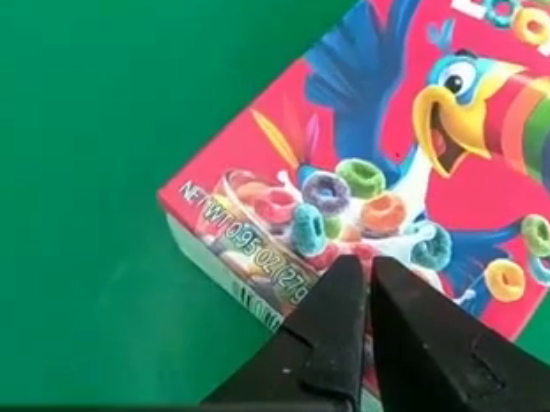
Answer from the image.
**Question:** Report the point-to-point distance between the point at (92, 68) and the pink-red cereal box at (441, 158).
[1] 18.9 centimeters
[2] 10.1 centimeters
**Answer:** [2] 10.1 centimeters

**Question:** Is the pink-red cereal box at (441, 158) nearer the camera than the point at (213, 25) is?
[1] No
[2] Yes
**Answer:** [2] Yes

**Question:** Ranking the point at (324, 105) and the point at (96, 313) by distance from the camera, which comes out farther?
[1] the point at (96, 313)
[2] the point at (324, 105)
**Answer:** [1] the point at (96, 313)

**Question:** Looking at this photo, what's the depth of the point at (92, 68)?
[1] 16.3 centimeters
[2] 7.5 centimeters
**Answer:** [1] 16.3 centimeters

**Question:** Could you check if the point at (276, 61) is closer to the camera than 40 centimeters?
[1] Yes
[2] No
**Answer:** [1] Yes

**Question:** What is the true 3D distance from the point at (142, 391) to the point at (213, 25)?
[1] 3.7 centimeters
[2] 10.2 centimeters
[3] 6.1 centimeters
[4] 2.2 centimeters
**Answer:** [2] 10.2 centimeters

